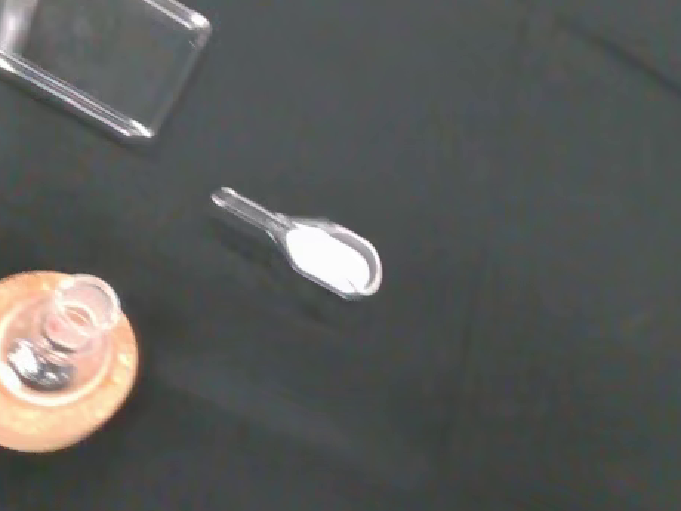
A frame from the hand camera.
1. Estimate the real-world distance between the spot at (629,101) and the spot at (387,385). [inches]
13.5
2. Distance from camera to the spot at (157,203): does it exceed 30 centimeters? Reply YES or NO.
YES
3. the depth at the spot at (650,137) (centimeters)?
70.8
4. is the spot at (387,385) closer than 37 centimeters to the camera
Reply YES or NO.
NO
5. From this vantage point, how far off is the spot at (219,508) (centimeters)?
43.9
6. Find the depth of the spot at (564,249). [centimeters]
61.8
